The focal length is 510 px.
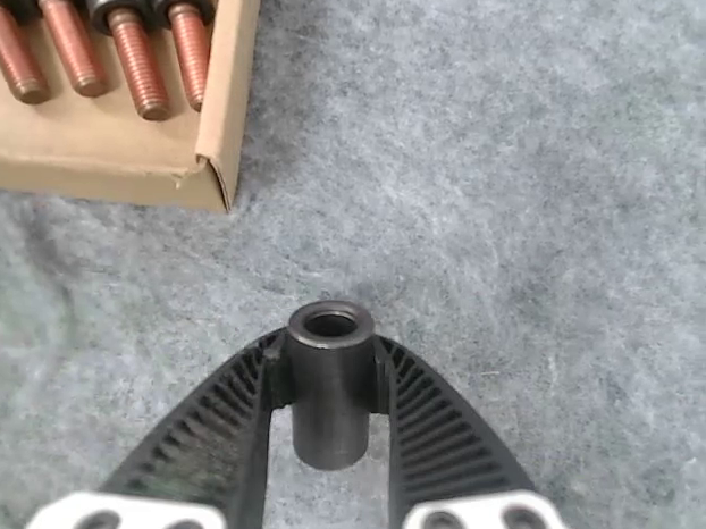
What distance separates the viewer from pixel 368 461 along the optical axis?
0.145 meters

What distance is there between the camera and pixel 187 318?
151 mm

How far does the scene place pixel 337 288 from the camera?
156mm

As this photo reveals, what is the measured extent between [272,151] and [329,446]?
95 millimetres

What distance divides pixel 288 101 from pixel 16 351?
0.111 meters

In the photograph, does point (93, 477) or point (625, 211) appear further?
point (625, 211)

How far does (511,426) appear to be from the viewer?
0.149 metres

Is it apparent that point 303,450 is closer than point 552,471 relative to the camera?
Yes

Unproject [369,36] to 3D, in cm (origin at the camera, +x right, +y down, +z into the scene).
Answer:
(0.6, -8.2, 18.4)

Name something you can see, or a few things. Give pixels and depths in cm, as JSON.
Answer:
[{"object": "black sleeve", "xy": [328, 388], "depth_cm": 11.5}]

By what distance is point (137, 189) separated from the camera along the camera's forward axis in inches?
5.42

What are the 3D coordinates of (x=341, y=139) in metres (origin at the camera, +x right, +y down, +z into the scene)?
(-0.004, -0.042, 0.171)

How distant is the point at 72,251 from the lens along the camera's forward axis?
0.154 meters

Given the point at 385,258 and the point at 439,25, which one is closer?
the point at 385,258

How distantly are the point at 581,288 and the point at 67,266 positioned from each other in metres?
0.157

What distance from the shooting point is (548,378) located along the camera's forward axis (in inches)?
6.04

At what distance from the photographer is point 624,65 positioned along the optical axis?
188mm

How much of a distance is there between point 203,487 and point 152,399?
7.2 centimetres
